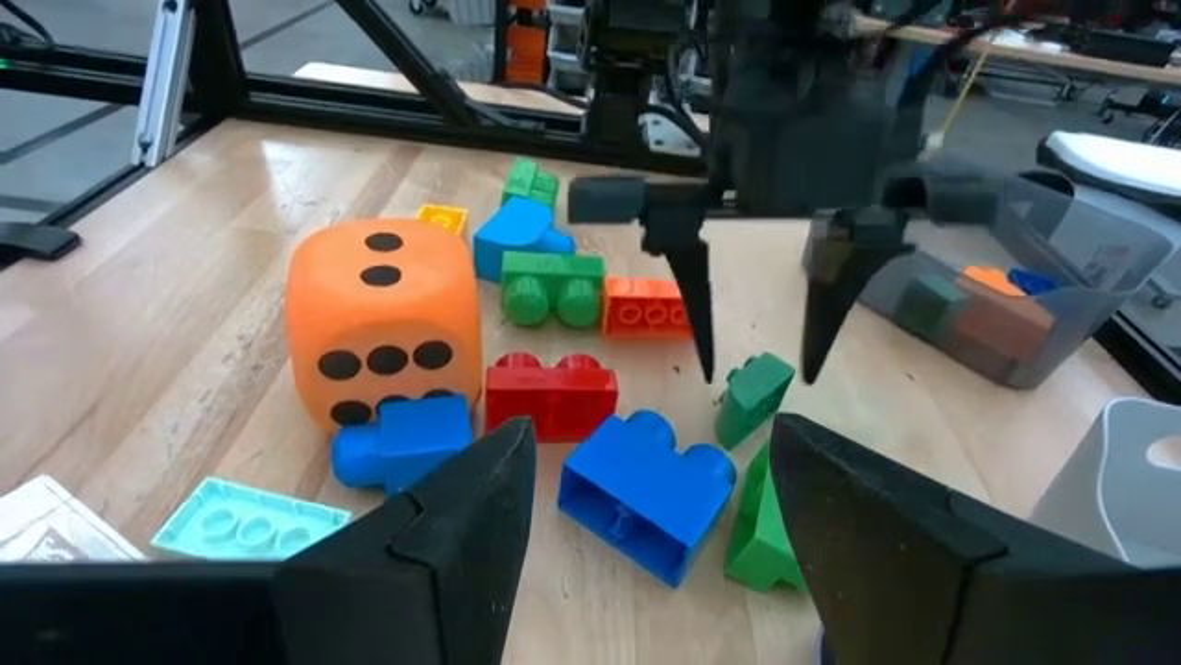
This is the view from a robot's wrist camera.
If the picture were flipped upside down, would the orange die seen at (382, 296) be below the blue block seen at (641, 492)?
Yes.

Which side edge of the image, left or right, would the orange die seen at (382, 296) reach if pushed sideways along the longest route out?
Right.

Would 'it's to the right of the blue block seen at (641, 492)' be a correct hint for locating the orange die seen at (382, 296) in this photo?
No.

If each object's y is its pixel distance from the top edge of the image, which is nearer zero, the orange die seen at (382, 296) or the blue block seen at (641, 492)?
The orange die.

